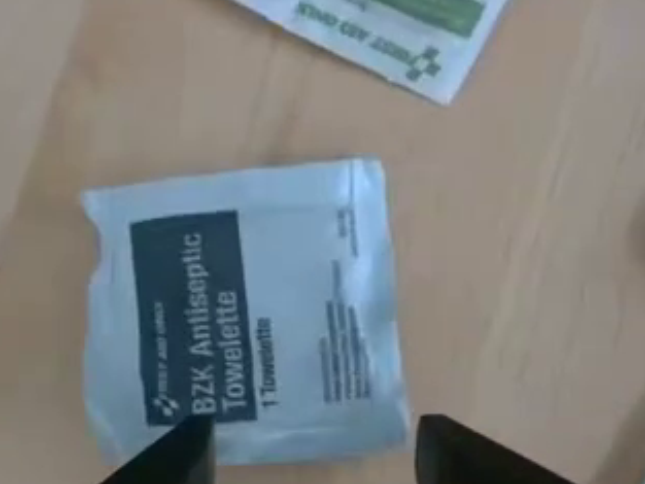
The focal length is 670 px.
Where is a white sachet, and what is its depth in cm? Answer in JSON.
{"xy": [242, 287], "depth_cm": 11.8}
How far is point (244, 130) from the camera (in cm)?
12.0
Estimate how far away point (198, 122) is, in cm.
12.0
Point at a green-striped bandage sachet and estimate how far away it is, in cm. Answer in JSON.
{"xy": [402, 13], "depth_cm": 11.8}
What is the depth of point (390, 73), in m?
0.118
